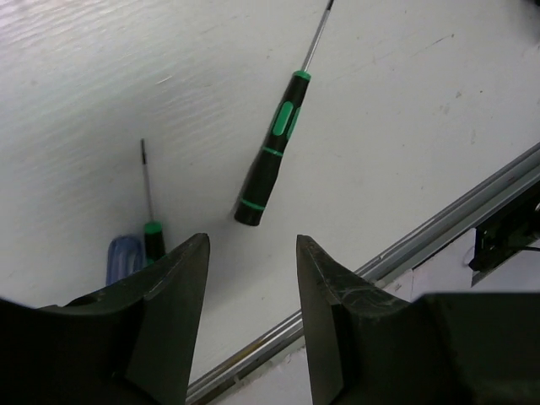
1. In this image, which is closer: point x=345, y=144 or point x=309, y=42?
point x=309, y=42
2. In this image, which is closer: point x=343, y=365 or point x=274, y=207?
point x=343, y=365
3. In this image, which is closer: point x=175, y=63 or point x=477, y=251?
point x=175, y=63
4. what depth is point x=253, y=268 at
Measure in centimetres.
24.5
